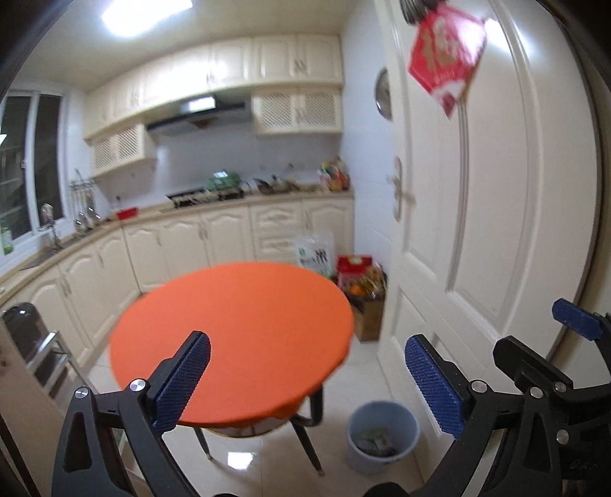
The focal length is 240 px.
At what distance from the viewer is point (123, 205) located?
2029 millimetres

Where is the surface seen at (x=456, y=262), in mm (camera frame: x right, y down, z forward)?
(418, -13, 581)

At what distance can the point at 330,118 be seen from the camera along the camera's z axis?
5.871ft

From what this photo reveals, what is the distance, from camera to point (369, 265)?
1.626 m

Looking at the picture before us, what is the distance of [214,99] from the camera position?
1.540m

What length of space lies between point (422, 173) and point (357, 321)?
1.020 meters

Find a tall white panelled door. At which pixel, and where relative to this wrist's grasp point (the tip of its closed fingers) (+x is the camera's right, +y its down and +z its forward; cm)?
(493, 213), offset (42.0, -15.5, 28.1)

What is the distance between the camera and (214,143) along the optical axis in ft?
6.595

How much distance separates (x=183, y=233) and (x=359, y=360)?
1.615m

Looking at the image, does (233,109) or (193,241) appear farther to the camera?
(193,241)

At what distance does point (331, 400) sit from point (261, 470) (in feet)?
1.471

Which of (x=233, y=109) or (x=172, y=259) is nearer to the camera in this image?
(x=233, y=109)

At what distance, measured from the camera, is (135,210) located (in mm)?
1780

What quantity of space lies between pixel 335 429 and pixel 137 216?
214.6 cm

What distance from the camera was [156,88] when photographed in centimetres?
135.1

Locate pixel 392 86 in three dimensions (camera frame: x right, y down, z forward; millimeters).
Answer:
(337, -711, 706)

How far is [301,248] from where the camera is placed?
6.258ft

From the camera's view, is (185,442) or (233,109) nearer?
(185,442)

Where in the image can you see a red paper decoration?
(445, 57)
